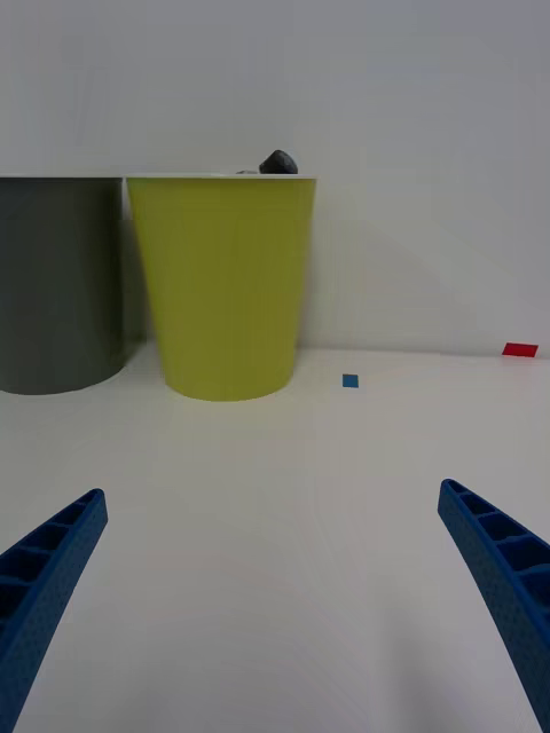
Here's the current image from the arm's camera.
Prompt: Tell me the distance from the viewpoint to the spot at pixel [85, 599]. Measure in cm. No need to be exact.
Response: 26

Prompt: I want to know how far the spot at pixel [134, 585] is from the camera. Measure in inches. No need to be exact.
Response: 11

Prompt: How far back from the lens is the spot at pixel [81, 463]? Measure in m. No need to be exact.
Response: 0.39

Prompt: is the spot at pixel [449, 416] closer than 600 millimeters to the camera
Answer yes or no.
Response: yes

